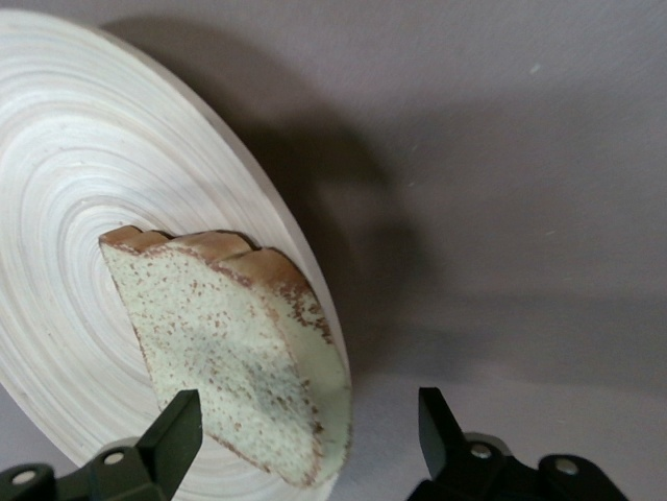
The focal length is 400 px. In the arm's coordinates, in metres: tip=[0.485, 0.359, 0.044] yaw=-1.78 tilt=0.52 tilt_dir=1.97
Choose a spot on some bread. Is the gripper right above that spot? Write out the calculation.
Bread: at (227, 317)
Where the gripper would land: (309, 399)
Offset right in the picture ≈ -0.036 m
Offset up in the picture ≈ 0.030 m
Picture right, in the arm's axes = (cos(yaw), sin(yaw)) = (cos(-1.78), sin(-1.78)) = (-0.208, -0.978)
Picture up, in the arm's axes = (-sin(yaw), cos(yaw)) = (0.978, -0.208)
Move = offset right × picture right + offset up × picture up = -0.036 × (-0.208, -0.978) + 0.030 × (0.978, -0.208) = (0.037, 0.029) m
Target = tip + move = (0.485, 0.359) + (0.037, 0.029) = (0.522, 0.388) m
Distance to move = √(0.037² + 0.029²) = 0.047 m
Lined up (within 0.02 m)? 0.047 ≥ 0.02, so no
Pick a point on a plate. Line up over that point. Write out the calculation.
Plate: at (109, 145)
Where the gripper would land: (309, 399)
Offset right in the picture ≈ -0.117 m
Offset up in the picture ≈ 0.092 m
Picture right, in the arm's axes = (cos(yaw), sin(yaw)) = (cos(-1.78), sin(-1.78)) = (-0.208, -0.978)
Picture up, in the arm's axes = (-sin(yaw), cos(yaw)) = (0.978, -0.208)
Move = offset right × picture right + offset up × picture up = -0.117 × (-0.208, -0.978) + 0.092 × (0.978, -0.208) = (0.114, 0.095) m
Target = tip + move = (0.485, 0.359) + (0.114, 0.095) = (0.599, 0.454) m
Distance to move = √(0.114² + 0.095²) = 0.148 m
Lined up already (within 0.02 m)? 0.148 ≥ 0.02, so no
